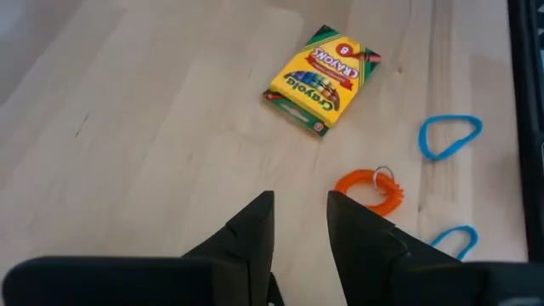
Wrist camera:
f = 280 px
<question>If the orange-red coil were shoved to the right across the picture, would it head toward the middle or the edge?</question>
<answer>the edge</answer>
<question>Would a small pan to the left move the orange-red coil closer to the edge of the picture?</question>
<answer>yes</answer>
